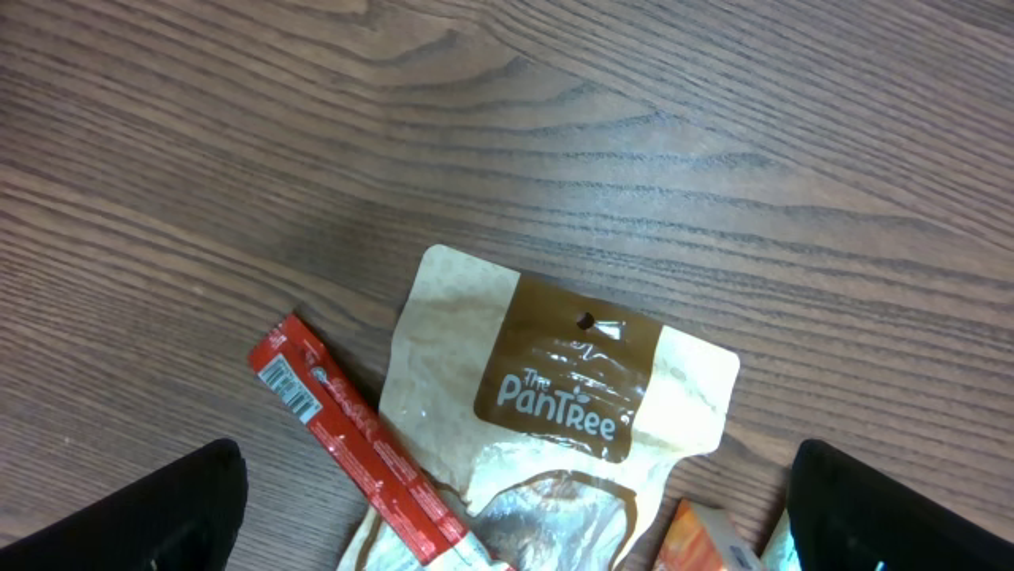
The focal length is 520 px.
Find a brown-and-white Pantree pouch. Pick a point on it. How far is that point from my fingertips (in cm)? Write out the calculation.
Where the fingertips would meet: at (503, 469), depth: about 9.5 cm
Brown-and-white Pantree pouch: at (550, 398), depth: about 22.0 cm
Forward = object depth - fingertip depth = 22.0 - 9.5 = 12.5 cm
Right of the fingertips: about 1.9 cm
Down from the fingertips: about 1.4 cm
Straight-line distance = sqrt(forward^2 + right^2 + down^2) = sqrt(12.5^2 + 1.9^2 + 1.4^2) = 12.7 cm
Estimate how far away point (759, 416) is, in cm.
24.8
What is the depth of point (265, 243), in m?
0.231
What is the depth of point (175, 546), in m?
0.079
